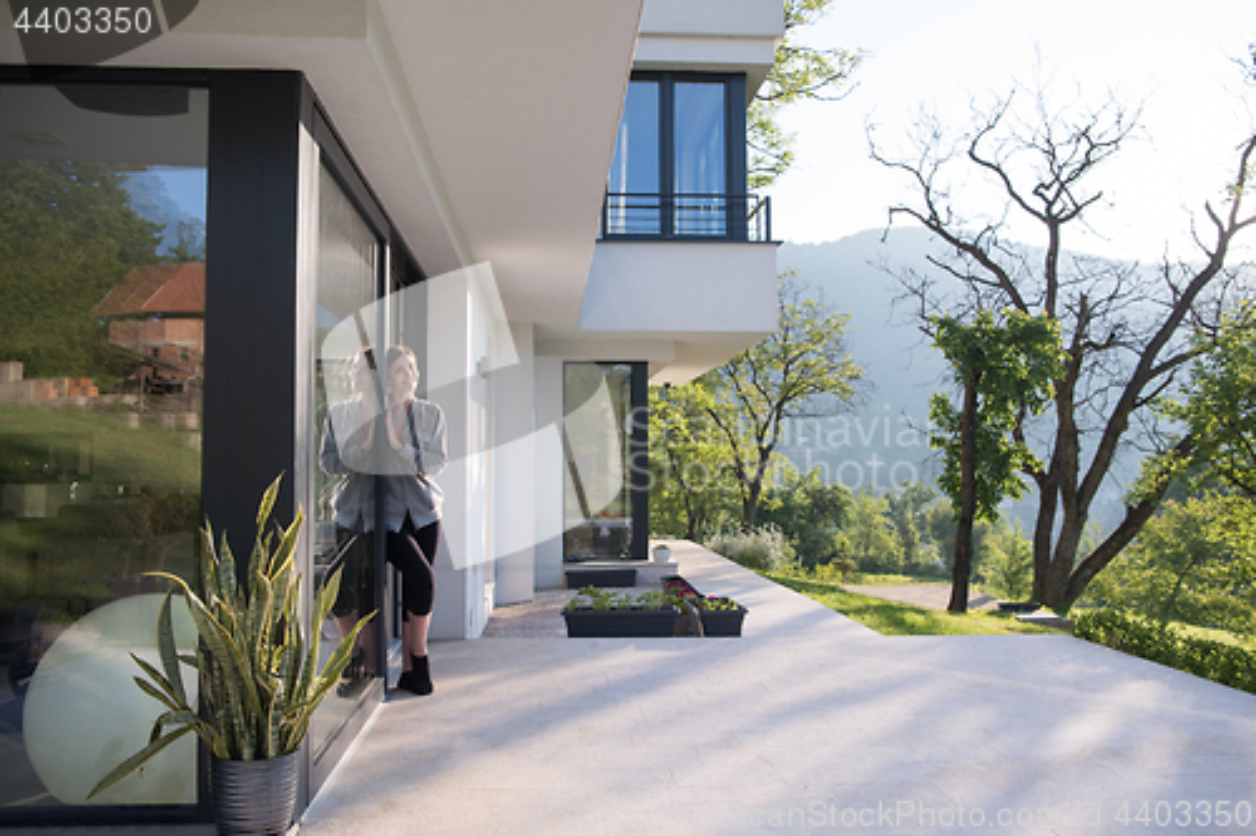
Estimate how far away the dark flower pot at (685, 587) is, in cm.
765.6
